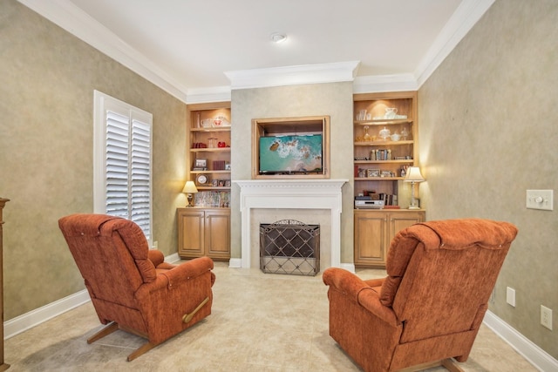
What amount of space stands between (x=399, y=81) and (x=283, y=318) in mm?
3809

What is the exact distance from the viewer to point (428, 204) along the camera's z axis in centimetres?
391

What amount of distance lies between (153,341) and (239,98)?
344 centimetres

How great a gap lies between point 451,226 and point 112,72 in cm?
375

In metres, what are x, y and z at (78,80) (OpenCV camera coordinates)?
(-2.05, -1.07, 2.87)

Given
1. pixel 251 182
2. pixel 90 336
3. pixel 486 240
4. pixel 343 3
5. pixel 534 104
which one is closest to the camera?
pixel 486 240

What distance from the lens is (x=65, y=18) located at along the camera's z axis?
2.69m

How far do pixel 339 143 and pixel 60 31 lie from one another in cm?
339

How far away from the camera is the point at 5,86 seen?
2232mm

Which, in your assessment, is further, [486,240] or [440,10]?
[440,10]

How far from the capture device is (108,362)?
1.92 meters

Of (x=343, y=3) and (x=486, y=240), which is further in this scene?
(x=343, y=3)

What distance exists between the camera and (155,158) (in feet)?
13.5

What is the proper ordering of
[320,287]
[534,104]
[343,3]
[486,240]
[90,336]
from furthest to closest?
[320,287], [343,3], [90,336], [534,104], [486,240]

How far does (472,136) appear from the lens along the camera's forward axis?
2.66m

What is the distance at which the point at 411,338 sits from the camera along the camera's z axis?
159 cm

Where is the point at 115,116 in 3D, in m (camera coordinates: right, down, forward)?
(-1.95, -0.83, 3.35)

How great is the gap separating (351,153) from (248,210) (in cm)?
175

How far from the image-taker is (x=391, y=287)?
154 centimetres

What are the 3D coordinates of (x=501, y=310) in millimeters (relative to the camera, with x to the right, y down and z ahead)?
(1811, 1014, 2289)

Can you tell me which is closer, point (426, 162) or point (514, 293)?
point (514, 293)

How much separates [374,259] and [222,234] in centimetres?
238

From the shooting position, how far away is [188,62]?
3914mm
